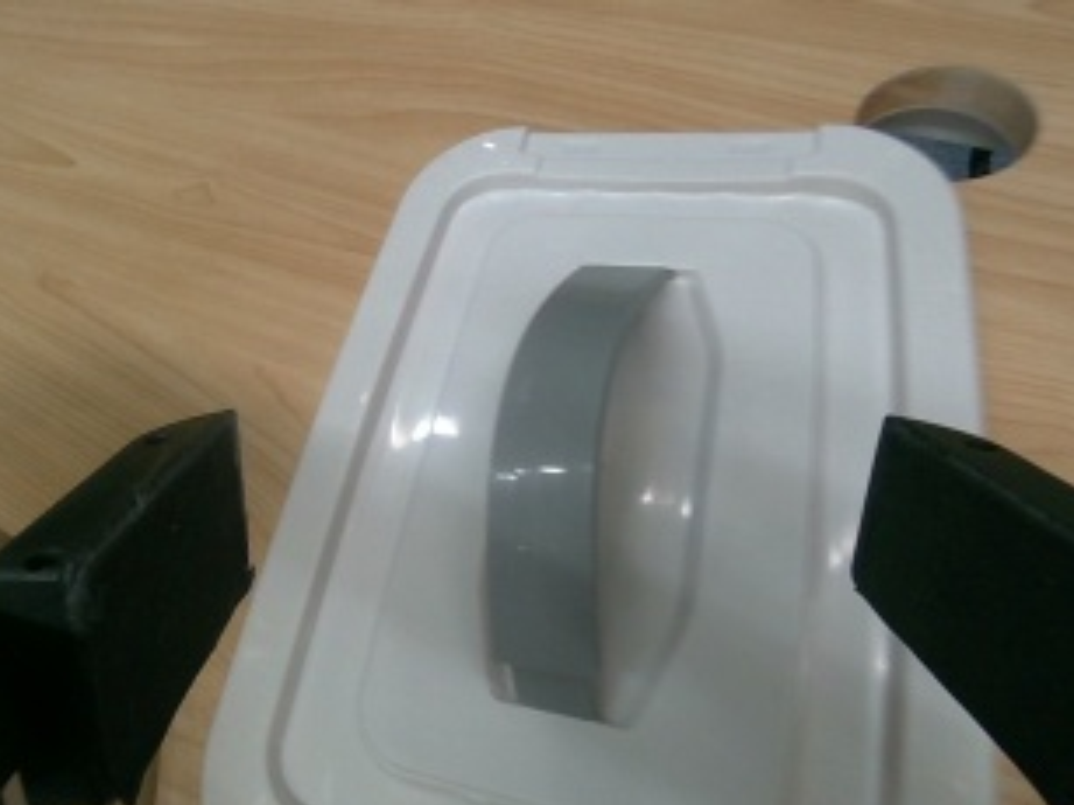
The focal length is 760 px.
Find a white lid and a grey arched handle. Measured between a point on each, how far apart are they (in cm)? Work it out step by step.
White lid: at (778, 733), depth ≈ 16.8 cm
Grey arched handle: at (554, 393), depth ≈ 16.5 cm
Offset across the image ≈ 9.0 cm
Depth offset = 16.8 - 16.5 = 0.3 cm
Distance = √(offset across the image² + depth offset²) = √(9.0² + 0.3²) = 9.0 cm
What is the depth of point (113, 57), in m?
0.36
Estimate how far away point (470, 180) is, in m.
0.25
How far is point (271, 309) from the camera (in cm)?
26.2
